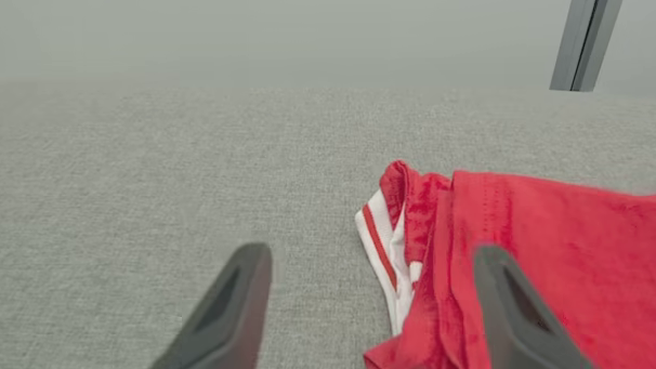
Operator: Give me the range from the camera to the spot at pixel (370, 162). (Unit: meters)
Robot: Approx. 0.306 meters.
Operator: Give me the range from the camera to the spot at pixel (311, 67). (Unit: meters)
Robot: Approx. 0.738 meters.
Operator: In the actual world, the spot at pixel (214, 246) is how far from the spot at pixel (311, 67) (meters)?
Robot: Approx. 0.528 meters.
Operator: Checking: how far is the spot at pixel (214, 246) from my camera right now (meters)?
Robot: Approx. 0.245 meters.
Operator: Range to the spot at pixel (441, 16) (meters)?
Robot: Approx. 0.681 meters.
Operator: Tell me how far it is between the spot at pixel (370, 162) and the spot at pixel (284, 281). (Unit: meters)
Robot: Approx. 0.107 meters.
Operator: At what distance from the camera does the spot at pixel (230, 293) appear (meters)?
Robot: Approx. 0.090 meters.
